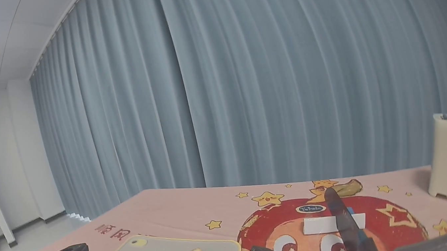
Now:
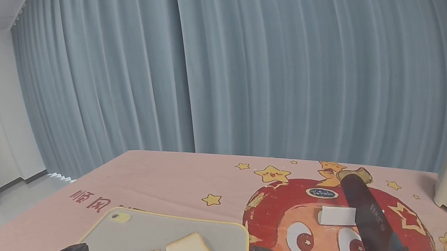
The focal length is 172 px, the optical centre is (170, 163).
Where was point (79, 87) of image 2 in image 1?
[96, 133]
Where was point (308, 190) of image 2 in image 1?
[298, 208]
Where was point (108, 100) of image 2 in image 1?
[123, 144]
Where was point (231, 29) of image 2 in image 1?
[225, 72]
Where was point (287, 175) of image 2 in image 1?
[281, 197]
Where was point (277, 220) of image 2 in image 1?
[266, 235]
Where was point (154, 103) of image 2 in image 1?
[165, 145]
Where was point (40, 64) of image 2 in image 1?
[59, 112]
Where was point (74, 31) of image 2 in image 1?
[89, 83]
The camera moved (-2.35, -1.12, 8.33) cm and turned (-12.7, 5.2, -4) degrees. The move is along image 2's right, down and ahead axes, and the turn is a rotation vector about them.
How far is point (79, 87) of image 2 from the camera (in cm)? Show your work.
Same point in image 1: (96, 133)
Lens distortion: too large to triangulate
Estimated depth ~ 143.2 cm
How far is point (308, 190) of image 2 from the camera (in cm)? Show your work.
Same point in image 1: (298, 208)
Lens distortion: too large to triangulate
Estimated depth ~ 28.0 cm
